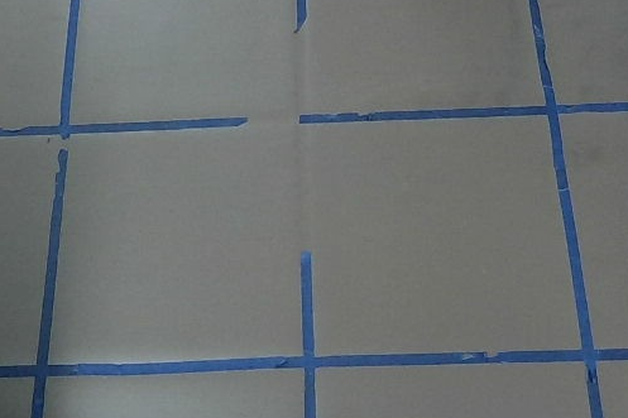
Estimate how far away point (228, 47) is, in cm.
92.4
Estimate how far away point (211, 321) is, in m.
0.803
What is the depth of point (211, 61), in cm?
91.4
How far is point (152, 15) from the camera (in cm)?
94.5
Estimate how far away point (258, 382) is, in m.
0.778
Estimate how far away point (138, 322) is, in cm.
80.5
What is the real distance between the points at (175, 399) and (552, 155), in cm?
42.2
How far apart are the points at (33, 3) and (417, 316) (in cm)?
52.2
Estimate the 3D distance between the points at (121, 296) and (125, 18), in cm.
30.1
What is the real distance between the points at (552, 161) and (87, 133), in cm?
46.2
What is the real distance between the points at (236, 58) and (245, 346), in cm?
29.5
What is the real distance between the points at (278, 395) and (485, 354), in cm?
18.6
